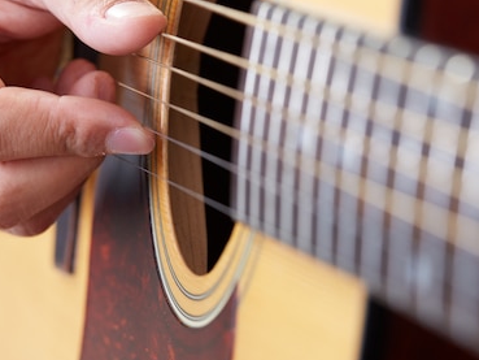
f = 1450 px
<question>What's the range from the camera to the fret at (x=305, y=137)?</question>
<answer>35.3cm.</answer>
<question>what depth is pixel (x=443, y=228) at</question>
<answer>32.1cm.</answer>
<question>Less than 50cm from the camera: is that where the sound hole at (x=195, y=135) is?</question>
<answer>Yes.</answer>
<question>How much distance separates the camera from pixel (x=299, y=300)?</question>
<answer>37.1cm.</answer>
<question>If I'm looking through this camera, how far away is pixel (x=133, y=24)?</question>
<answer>37.6cm.</answer>
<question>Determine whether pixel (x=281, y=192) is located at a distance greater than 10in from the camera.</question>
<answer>Yes.</answer>
